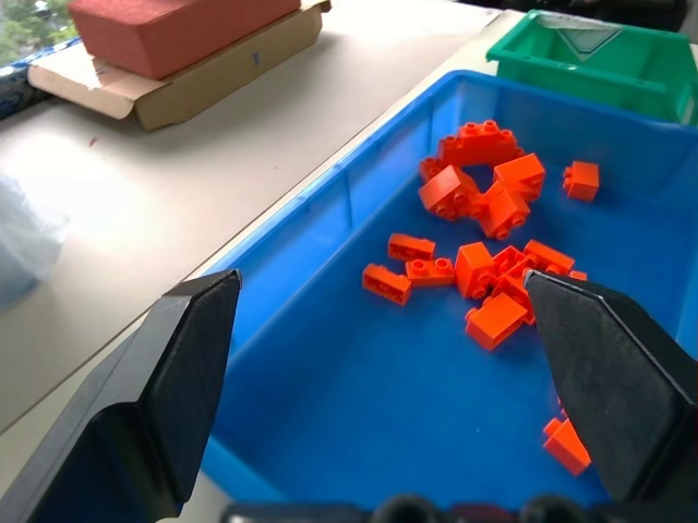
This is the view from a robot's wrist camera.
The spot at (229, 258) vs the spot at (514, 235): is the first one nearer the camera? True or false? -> True.
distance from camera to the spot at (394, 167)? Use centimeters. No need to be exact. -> 31 cm.
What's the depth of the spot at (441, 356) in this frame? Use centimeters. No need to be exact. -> 23 cm.
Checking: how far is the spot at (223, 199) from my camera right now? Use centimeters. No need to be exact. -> 33 cm.
